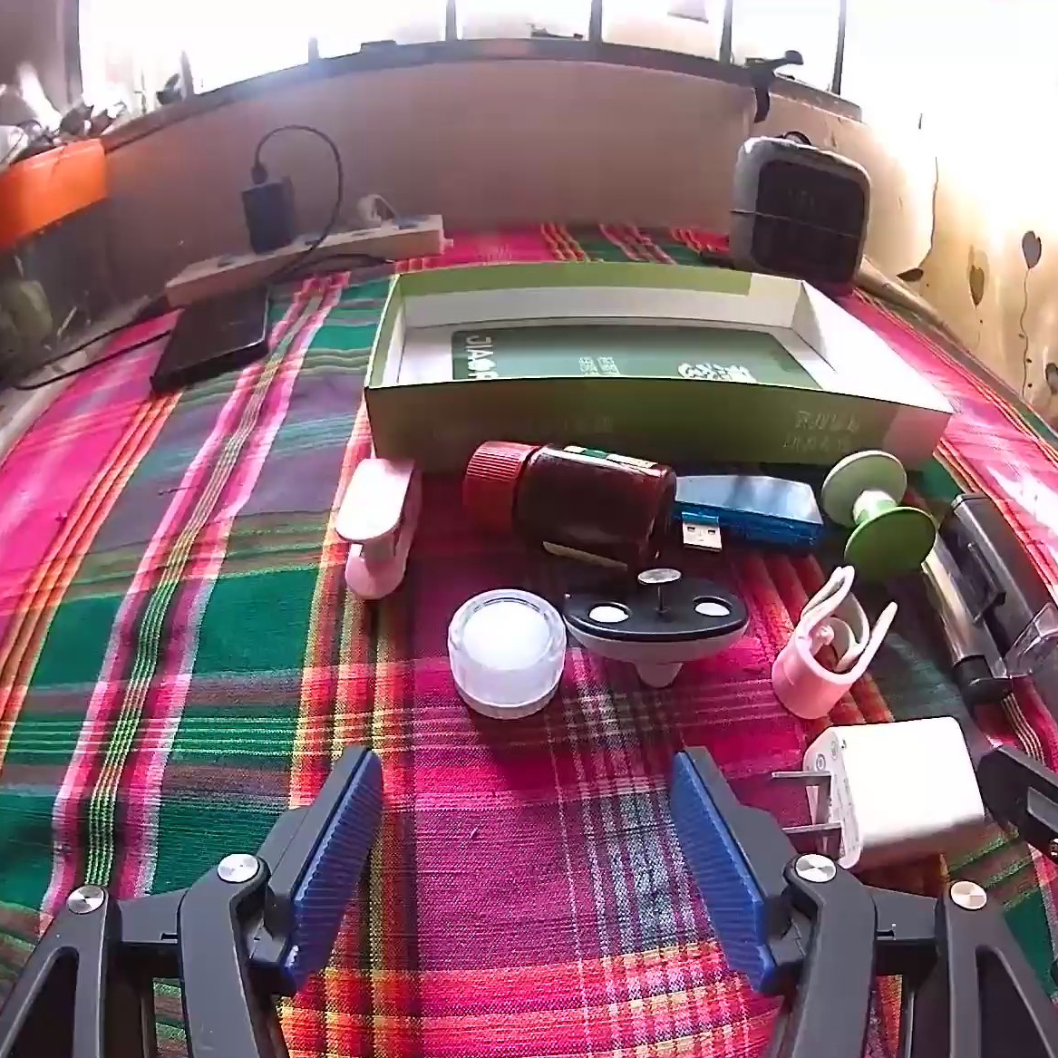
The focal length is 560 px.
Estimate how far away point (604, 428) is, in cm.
18.0
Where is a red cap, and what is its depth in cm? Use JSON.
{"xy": [492, 473], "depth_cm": 15.2}
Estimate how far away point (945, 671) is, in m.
0.138
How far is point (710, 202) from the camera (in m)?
0.456
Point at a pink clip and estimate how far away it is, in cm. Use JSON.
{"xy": [835, 621], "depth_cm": 13.2}
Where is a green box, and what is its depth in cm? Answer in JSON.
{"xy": [694, 363], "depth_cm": 24.8}
